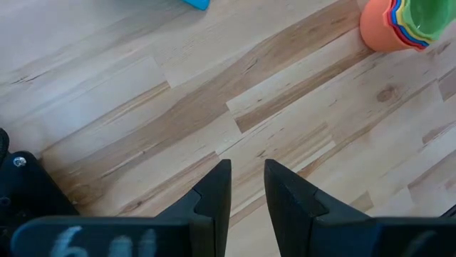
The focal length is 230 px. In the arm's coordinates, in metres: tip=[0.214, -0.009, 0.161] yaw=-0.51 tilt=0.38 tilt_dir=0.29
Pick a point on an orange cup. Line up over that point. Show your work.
Orange cup: at (380, 38)
Spot straight below the gripper: (199, 135)
Error right in the image ≈ 0.229 m
Error up in the image ≈ 0.120 m
Image right, in the arm's axes = (cos(yaw), sin(yaw)) = (cos(-0.51), sin(-0.51)) = (0.873, -0.488)
Image up, in the arm's axes = (-sin(yaw), cos(yaw)) = (0.488, 0.873)
Move = error right · image right + error up · image up = 0.229 · (0.873, -0.488) + 0.120 · (0.488, 0.873) = (0.258, -0.007) m
New position = tip + move = (0.214, -0.009) + (0.258, -0.007) = (0.472, -0.016) m
Distance to move = √(0.258² + (-0.007)²) = 0.258 m
Lined up before moving (within 0.02 m)? 0.258 ≥ 0.02, so no
